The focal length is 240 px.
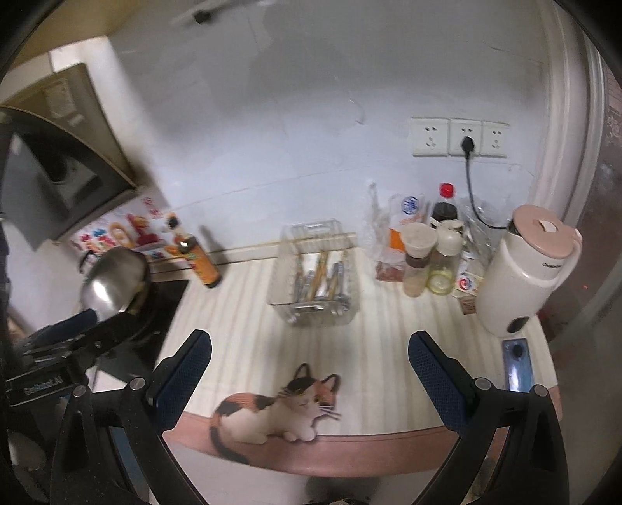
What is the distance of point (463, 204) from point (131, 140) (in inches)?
33.27

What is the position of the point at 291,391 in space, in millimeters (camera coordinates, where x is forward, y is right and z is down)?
(418, -38, 252)

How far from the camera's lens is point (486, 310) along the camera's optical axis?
381 mm

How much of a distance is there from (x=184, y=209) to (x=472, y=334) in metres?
0.773

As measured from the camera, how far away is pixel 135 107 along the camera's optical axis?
1.182 feet

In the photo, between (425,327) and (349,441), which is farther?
(425,327)

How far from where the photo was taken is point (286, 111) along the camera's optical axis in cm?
40.3

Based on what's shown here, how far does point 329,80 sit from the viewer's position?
34.9 centimetres

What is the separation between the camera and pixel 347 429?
0.344 m

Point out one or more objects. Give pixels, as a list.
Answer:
- clear plastic tray (284, 307)
- cream kettle (525, 272)
- phone (517, 369)

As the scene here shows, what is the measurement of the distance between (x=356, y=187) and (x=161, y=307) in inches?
26.41

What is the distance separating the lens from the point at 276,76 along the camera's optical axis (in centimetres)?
34.8

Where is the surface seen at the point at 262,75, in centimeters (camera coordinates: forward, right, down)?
(34.5, -9.2, -35.2)

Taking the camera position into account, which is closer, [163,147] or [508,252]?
[508,252]

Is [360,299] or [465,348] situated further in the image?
[360,299]

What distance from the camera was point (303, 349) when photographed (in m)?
0.477

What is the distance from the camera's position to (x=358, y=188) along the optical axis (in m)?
0.525

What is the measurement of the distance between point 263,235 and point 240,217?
8.5 centimetres
